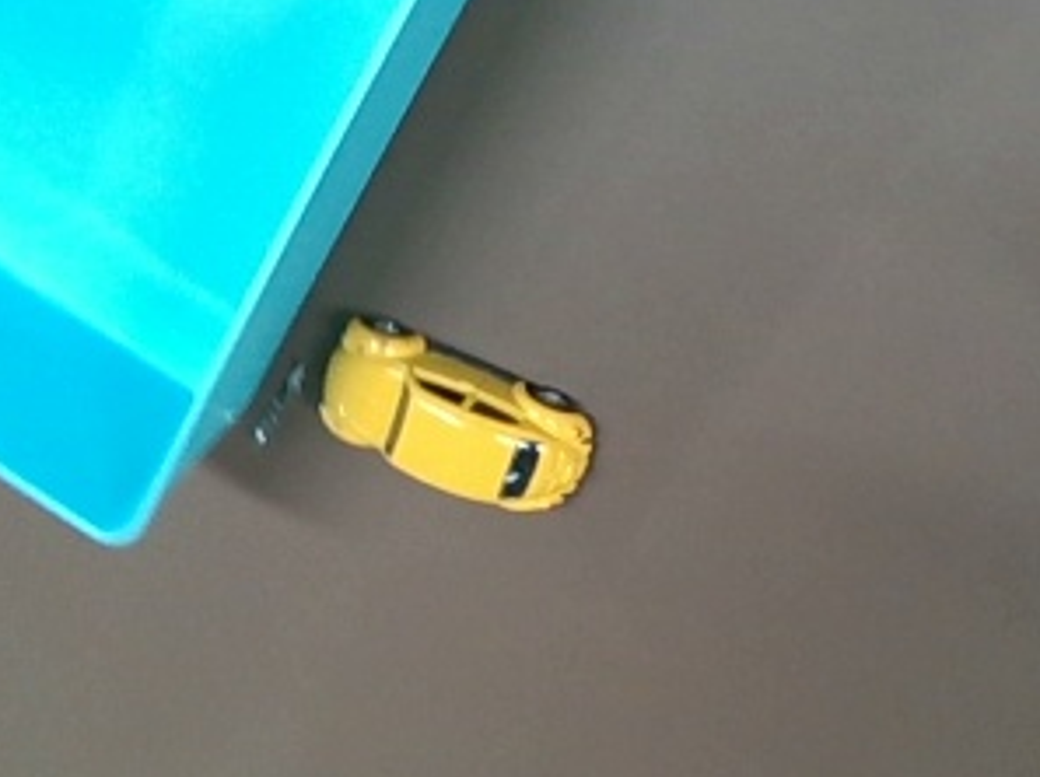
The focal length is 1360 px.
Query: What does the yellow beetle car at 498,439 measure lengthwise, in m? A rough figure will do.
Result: 0.11 m.
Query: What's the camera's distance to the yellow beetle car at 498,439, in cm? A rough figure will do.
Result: 50 cm.
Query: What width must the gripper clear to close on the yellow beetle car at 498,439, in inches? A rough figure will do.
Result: 2 in.
